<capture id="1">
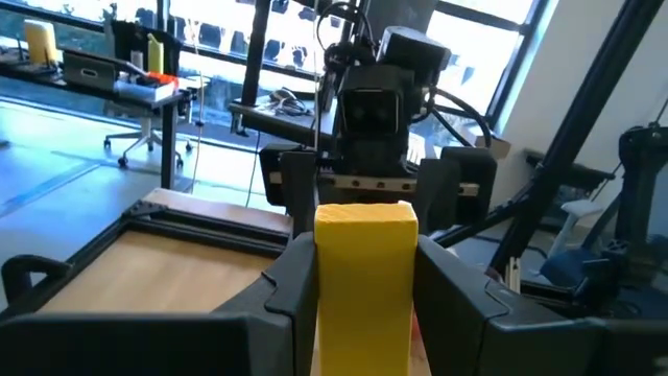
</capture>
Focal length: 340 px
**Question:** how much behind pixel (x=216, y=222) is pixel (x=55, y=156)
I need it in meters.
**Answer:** It's 1.78 meters farther away.

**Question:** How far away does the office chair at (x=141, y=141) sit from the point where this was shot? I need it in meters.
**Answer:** That's 2.72 meters.

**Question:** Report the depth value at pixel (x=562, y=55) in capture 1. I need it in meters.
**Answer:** Maybe 2.74 meters.

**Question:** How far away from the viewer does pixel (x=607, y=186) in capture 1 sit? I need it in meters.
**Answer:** 3.01 meters.

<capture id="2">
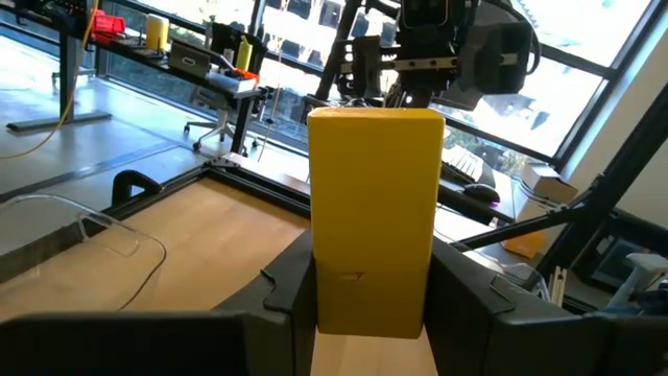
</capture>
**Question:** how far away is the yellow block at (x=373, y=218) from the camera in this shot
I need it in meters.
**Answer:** Approximately 0.08 meters.

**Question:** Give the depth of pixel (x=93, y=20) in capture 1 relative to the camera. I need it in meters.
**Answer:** Estimated at 2.82 meters.

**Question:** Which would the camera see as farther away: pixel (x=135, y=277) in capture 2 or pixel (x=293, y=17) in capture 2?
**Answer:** Pixel (x=293, y=17) in capture 2, I'd say.

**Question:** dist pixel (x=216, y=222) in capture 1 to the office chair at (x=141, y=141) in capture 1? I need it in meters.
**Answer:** That's roughly 2.50 meters.

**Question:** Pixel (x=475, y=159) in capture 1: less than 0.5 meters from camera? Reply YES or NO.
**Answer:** YES

